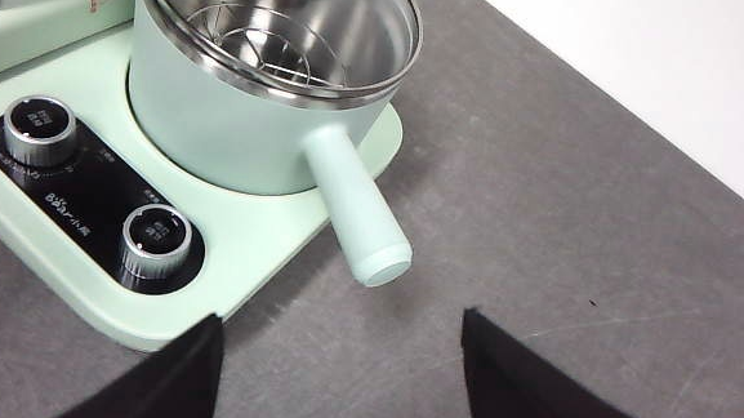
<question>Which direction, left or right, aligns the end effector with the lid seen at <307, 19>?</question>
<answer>Easy: left.</answer>
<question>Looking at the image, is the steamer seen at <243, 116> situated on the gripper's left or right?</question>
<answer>Left.</answer>
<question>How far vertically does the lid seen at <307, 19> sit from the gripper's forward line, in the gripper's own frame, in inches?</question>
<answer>1.6 inches up relative to the gripper axis.</answer>
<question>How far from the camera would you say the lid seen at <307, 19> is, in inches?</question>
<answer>Roughly 14.5 inches from the viewpoint.</answer>
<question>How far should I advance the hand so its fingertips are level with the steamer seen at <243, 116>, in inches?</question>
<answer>Looks like 7.2 inches.</answer>
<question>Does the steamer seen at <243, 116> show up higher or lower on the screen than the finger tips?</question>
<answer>The steamer seen at <243, 116> is higher in the image.</answer>
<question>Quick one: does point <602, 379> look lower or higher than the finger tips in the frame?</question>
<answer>Point <602, 379> is lower in the frame.</answer>
